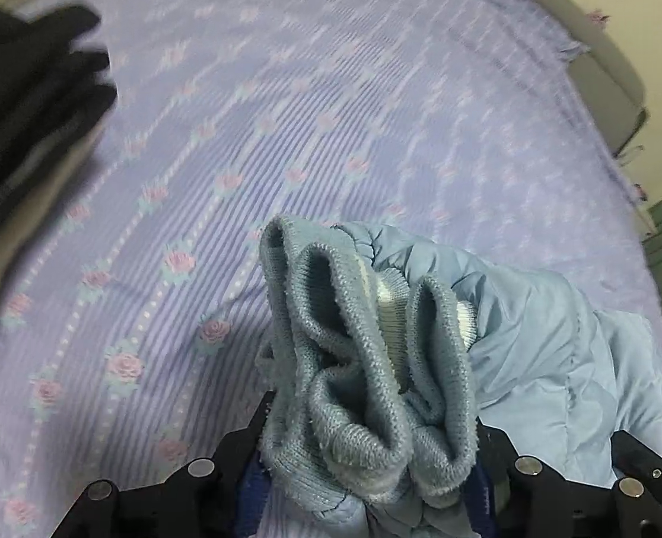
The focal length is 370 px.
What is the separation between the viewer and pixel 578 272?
19.63 inches

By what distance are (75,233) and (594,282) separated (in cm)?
71.2

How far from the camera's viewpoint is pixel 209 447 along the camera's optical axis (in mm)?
208

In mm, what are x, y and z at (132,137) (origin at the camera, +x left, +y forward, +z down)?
(185, 289, -125)

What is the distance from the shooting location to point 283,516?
204 mm

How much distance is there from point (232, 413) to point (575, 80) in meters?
1.681

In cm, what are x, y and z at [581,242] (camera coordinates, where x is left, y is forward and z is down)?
(-45.2, 55.1, -6.0)

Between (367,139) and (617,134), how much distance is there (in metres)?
1.614

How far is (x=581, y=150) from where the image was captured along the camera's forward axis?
0.923 metres

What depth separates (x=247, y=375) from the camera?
0.239 metres

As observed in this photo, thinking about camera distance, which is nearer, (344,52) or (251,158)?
(251,158)

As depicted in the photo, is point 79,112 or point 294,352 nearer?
point 294,352

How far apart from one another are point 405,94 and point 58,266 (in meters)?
0.488

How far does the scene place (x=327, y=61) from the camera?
0.457 m

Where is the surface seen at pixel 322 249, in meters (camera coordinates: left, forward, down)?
(0.002, 0.085, -0.005)

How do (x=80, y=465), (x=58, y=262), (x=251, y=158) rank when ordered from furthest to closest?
(x=251, y=158) → (x=58, y=262) → (x=80, y=465)

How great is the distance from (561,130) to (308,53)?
33.61 inches

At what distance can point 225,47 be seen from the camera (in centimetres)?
38.8

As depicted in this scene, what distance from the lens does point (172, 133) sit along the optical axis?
30.6 centimetres

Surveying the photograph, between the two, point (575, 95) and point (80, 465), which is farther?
point (575, 95)

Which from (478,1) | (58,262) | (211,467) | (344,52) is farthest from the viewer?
(478,1)

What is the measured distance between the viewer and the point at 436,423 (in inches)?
3.06

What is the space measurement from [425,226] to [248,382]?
0.774ft
